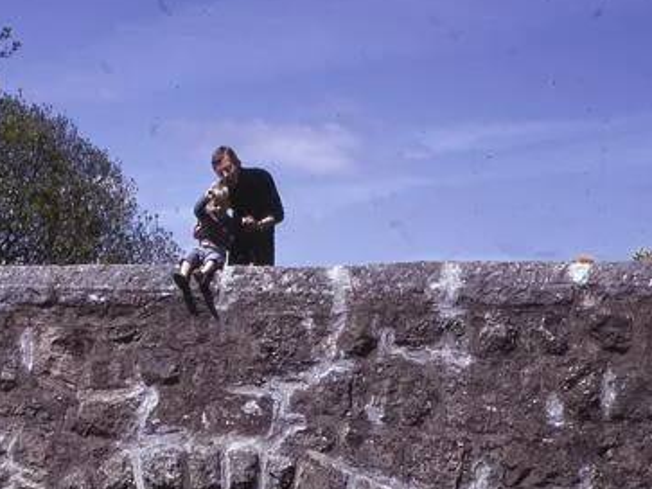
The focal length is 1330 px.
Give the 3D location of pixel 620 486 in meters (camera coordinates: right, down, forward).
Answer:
(1.36, 1.12, 6.21)

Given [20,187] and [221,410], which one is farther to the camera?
[20,187]

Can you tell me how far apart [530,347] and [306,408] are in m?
1.09

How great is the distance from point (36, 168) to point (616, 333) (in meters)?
10.7

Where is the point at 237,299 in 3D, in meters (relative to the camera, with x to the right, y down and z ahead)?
(-0.43, 0.27, 6.48)

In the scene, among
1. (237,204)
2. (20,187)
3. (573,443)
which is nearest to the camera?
(573,443)

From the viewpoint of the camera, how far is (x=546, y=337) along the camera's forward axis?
6.29m

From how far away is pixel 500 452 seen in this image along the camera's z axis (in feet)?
20.5

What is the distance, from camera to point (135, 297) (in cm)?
655

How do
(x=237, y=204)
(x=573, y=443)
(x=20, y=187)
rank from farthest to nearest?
(x=20, y=187) > (x=237, y=204) > (x=573, y=443)

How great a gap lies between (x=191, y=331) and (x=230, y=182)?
122cm

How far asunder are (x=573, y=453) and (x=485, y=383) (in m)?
0.52

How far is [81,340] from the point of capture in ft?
21.6

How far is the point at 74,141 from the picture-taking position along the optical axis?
17.5 m

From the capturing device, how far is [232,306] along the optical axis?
6481mm

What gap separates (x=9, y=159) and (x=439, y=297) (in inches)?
392

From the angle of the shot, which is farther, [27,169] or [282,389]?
[27,169]

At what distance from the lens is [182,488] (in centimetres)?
639

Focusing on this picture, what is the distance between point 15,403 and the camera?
21.6ft

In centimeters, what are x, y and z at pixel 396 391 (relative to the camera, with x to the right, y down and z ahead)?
(33, 70, 635)

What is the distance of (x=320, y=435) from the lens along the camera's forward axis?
6.34 m

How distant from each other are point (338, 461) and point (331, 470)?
6cm

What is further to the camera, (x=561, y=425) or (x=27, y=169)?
(x=27, y=169)
